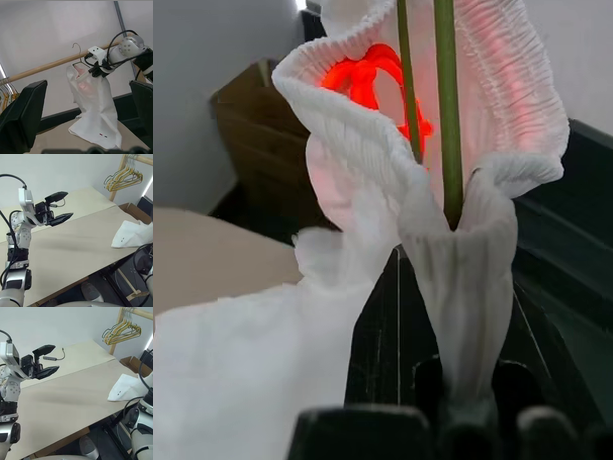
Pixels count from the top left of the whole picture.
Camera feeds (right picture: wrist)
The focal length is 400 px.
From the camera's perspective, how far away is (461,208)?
79 millimetres

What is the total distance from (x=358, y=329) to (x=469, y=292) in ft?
0.064

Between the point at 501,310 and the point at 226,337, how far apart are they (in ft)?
1.041

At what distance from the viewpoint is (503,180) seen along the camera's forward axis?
80 mm

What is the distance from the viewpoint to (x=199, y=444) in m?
0.283

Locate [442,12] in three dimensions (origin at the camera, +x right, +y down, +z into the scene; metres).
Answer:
(0.011, -0.041, 0.075)

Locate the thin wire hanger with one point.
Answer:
[411,91]

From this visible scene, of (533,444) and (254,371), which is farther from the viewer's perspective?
(254,371)

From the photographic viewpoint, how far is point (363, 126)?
0.305 feet

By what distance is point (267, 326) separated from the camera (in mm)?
338

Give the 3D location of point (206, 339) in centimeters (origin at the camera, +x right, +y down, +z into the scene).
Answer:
(-14.4, 9.0, 33.2)

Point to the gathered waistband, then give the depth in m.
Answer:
[494, 81], 0.124 m

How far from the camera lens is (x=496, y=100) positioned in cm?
12.5

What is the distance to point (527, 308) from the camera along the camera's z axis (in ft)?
0.226

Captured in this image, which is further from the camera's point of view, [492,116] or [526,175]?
[492,116]

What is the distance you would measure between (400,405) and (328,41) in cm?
10.3

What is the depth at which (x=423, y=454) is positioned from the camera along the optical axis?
0.156ft

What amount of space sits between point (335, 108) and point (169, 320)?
316 millimetres

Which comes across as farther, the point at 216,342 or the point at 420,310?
the point at 216,342
